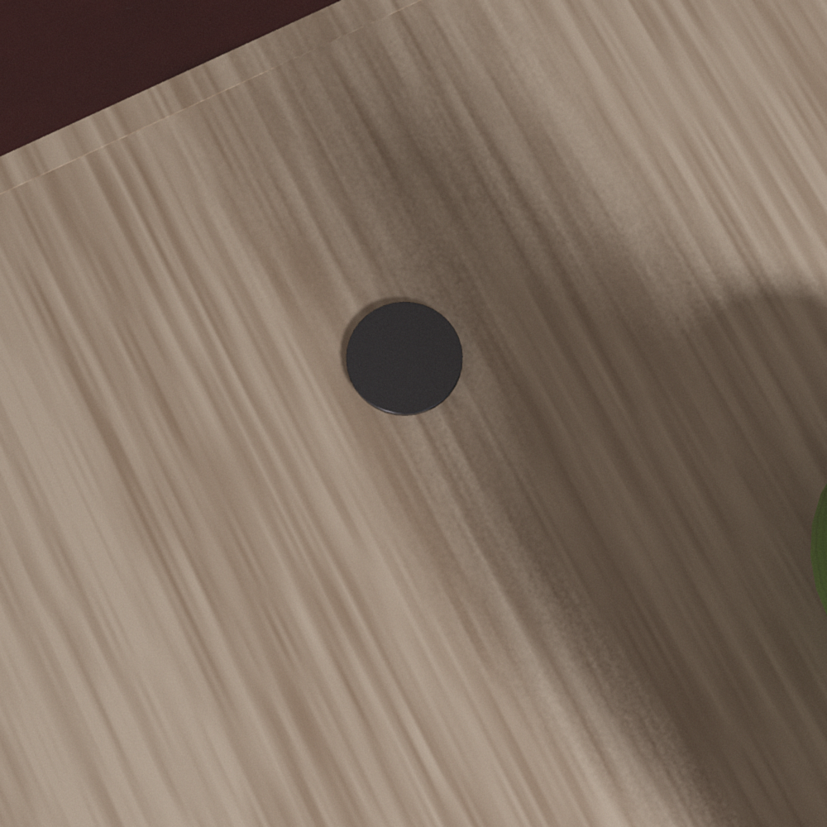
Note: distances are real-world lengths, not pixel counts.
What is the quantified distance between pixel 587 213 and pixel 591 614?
89 mm

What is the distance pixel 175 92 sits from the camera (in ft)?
1.283

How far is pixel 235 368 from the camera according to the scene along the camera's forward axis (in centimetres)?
37.6

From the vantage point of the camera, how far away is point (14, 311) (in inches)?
14.92

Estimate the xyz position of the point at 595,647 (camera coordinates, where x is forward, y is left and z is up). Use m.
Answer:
(0.361, -0.038, -0.049)

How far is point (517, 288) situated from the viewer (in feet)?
1.248

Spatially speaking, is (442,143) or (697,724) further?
(442,143)

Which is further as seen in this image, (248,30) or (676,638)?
(248,30)

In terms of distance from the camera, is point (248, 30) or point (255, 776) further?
point (248, 30)

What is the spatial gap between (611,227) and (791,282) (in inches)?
1.63

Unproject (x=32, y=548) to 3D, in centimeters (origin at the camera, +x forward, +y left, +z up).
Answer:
(36.6, 8.1, -2.9)

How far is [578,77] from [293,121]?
65 mm

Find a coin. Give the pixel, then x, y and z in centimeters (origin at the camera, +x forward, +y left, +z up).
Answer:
(404, 358), at (37.4, 0.2, 1.2)

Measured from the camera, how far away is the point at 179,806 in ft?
1.160

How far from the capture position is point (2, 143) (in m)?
1.069

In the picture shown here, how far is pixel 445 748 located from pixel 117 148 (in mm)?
151

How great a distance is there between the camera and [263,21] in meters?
1.078

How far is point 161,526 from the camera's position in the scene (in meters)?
0.367
